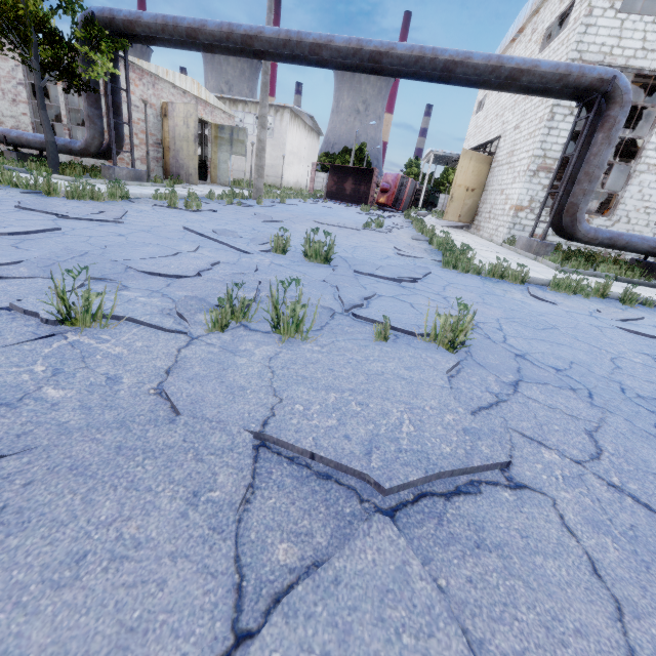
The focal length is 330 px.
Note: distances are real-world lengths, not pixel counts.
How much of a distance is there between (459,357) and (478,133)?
1121 inches

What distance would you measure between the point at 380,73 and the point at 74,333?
501 inches

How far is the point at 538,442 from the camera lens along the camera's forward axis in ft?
6.01

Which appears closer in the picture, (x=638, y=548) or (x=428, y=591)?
(x=428, y=591)

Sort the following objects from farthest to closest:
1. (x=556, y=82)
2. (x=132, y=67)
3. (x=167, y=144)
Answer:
(x=167, y=144) > (x=132, y=67) > (x=556, y=82)

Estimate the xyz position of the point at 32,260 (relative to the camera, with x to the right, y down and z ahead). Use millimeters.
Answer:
(-2719, -617, 3016)

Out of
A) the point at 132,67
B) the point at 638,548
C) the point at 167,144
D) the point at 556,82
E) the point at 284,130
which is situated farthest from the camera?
the point at 284,130

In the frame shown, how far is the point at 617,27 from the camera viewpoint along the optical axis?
39.0ft

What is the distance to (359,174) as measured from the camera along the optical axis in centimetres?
2941

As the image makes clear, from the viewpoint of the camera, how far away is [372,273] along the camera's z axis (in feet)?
16.9

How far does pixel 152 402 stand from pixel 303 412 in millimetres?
760

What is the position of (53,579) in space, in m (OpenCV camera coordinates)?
(-0.74, 0.68, 0.89)

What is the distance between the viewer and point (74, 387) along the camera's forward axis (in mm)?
1610

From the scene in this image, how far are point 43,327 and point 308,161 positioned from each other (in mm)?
48092

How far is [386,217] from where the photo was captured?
19516 millimetres

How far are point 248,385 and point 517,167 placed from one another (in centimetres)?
1807

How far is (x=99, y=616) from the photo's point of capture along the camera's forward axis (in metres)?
0.84

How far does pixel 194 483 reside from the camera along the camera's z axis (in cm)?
120

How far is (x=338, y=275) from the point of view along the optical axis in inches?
178

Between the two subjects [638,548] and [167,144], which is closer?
[638,548]

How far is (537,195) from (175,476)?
17.3m

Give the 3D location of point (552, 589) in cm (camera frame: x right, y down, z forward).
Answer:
(76, 88, 110)
